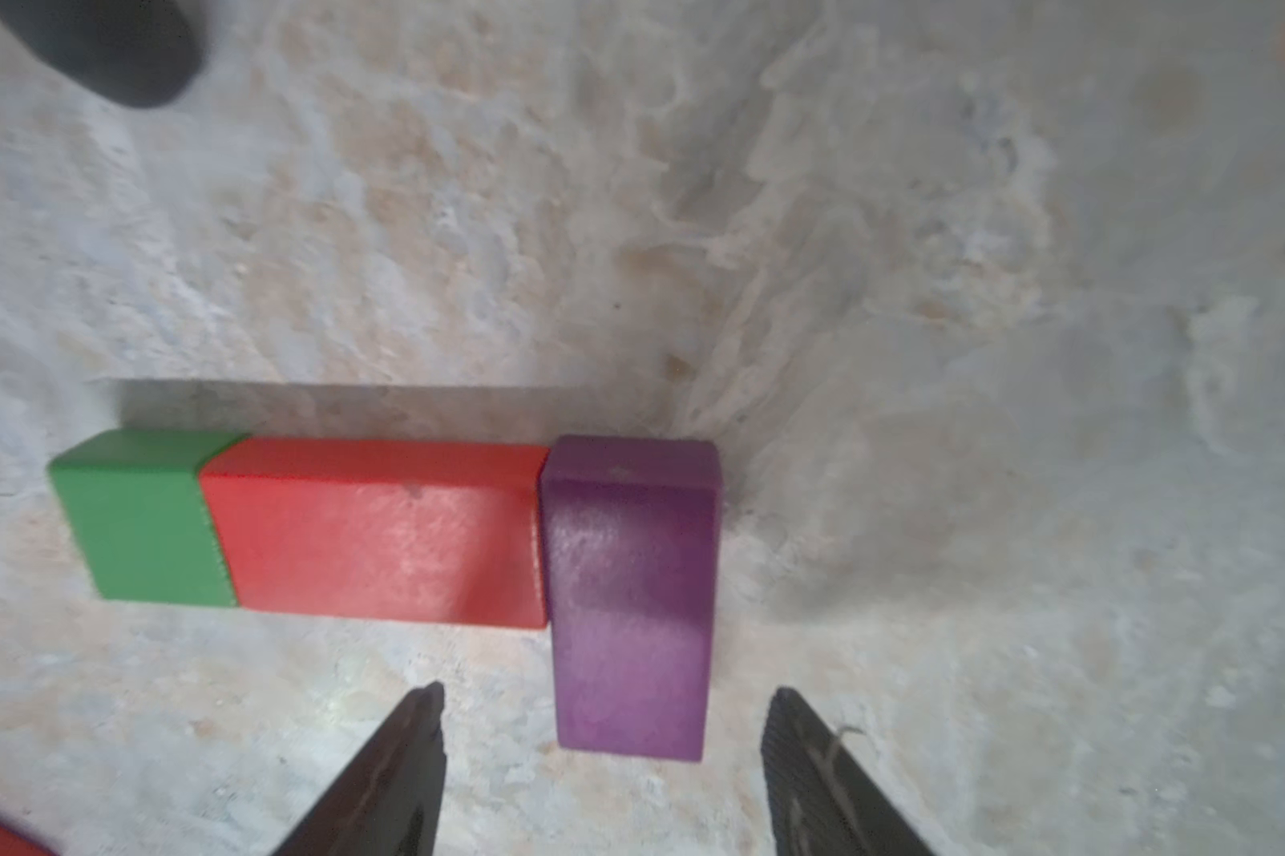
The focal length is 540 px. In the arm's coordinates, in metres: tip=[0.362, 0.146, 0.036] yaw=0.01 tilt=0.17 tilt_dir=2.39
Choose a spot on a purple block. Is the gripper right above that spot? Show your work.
Purple block: pixel (628, 595)
Where the gripper would land: (609, 678)
Error right in the picture: about 0.003 m
Error up in the picture: about 0.018 m
Picture right, in the arm's axes = (cos(yaw), sin(yaw)) = (cos(0.01), sin(0.01)) = (1.000, 0.010)
Picture up, in the arm's axes = (-sin(yaw), cos(yaw)) = (-0.010, 1.000)
Move = error right * picture right + error up * picture up = 0.003 * (1.000, 0.010) + 0.018 * (-0.010, 1.000) = (0.003, 0.018) m
New position = tip + move = (0.362, 0.146) + (0.003, 0.018) = (0.365, 0.164) m
Distance to move = sqrt(0.003^2 + 0.018^2) = 0.018 m
Lined up (within 0.02 m)? 0.018 < 0.02, so yes
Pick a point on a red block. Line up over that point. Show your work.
Red block: pixel (378, 537)
Where the gripper would land: (609, 678)
Error right in the picture: about -0.042 m
Error up in the picture: about 0.024 m
Picture right, in the arm's axes = (cos(yaw), sin(yaw)) = (cos(0.01), sin(0.01)) = (1.000, 0.010)
Picture up, in the arm's axes = (-sin(yaw), cos(yaw)) = (-0.010, 1.000)
Move = error right * picture right + error up * picture up = -0.042 * (1.000, 0.010) + 0.024 * (-0.010, 1.000) = (-0.042, 0.024) m
New position = tip + move = (0.362, 0.146) + (-0.042, 0.024) = (0.320, 0.170) m
Distance to move = sqrt((-0.042)^2 + 0.024^2) = 0.048 m
Lined up to begin with (within 0.02 m)? 0.048 >= 0.02, so no
